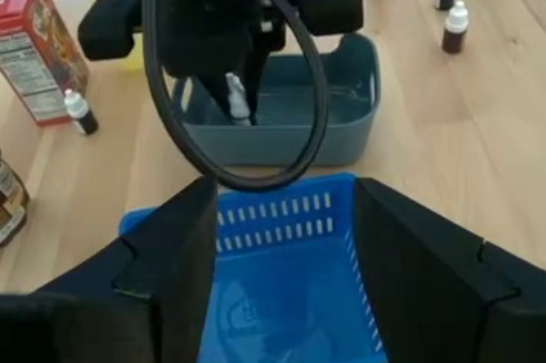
If someone slid the small bottle seen at (x=77, y=107) farther out on the gripper's same side, would it move right or left as seen by the camera?
A) left
B) right
Answer: A
Pushed sideways the long way to the frame's border, which border does the red carton seen at (x=20, y=31) hit, right or left?
A) left
B) right
Answer: B
To keep clear of the small bottle seen at (x=77, y=107), which way should the gripper head, right or left, from the camera's view?
A) right
B) left
Answer: A
